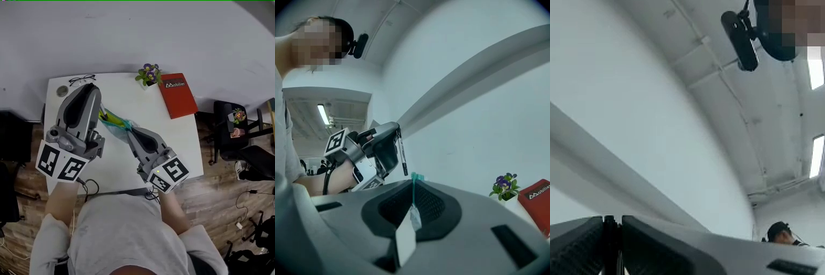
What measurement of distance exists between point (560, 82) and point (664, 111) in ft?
2.479

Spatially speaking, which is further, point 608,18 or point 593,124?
point 608,18

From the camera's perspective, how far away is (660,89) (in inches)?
49.24

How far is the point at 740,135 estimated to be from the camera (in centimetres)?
291.5

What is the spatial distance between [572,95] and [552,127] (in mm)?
128

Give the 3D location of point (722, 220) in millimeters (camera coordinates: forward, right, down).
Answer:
(1512, 352, 724)

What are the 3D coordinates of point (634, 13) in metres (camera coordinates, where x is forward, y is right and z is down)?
(1.506, -0.448, -1.338)

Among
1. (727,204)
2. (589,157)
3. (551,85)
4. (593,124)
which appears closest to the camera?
(551,85)

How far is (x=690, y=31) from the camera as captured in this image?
174.0cm

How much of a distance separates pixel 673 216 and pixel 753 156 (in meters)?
2.710

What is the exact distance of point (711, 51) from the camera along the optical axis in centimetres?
189.5

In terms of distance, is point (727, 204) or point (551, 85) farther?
point (727, 204)

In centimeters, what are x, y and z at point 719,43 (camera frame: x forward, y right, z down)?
(205.8, 46.3, -113.9)

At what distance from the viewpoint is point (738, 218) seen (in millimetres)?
2279

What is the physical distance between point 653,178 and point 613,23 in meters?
1.126

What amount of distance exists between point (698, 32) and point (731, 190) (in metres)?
1.972

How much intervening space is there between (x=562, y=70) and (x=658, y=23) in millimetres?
1579

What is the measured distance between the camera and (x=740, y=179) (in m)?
3.794

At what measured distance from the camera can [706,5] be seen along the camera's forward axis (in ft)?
5.741

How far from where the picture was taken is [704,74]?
2113 millimetres

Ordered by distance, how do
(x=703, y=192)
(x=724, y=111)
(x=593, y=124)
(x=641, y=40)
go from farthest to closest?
(x=724, y=111)
(x=641, y=40)
(x=703, y=192)
(x=593, y=124)

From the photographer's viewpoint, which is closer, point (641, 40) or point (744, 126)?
point (641, 40)

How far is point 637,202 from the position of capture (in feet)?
2.523
